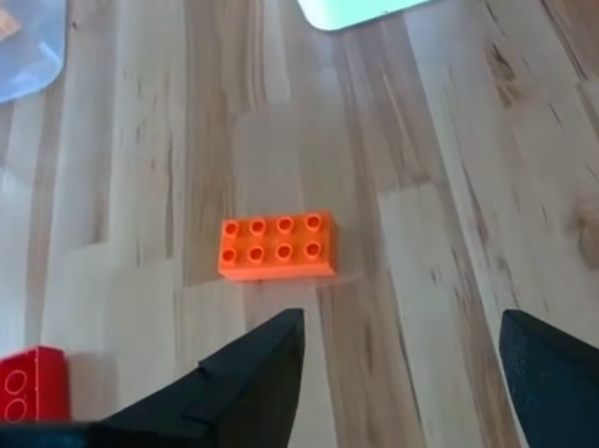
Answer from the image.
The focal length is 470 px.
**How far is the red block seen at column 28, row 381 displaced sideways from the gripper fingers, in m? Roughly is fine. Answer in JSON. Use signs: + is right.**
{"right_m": -0.20}

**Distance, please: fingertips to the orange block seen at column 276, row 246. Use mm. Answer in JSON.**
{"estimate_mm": 161}

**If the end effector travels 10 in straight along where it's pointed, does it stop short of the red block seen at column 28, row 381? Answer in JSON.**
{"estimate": false}

